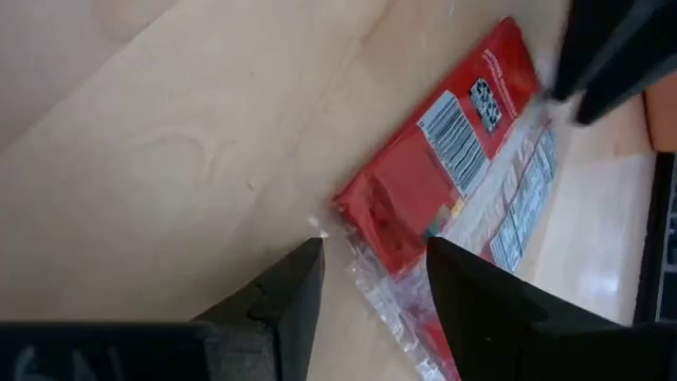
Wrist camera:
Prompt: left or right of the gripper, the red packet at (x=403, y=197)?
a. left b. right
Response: b

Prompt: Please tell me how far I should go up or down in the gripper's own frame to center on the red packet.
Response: 1.2 cm up

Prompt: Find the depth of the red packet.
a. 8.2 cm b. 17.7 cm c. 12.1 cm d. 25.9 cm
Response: c

